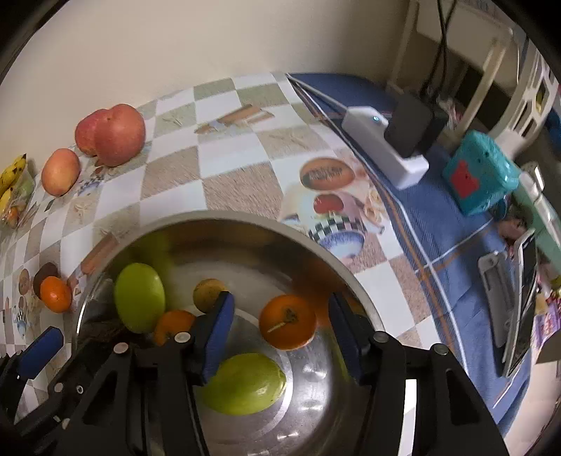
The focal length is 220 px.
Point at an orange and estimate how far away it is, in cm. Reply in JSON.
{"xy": [288, 326], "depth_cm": 11.8}
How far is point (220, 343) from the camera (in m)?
0.09
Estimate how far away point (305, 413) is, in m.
0.12
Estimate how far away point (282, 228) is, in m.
0.14
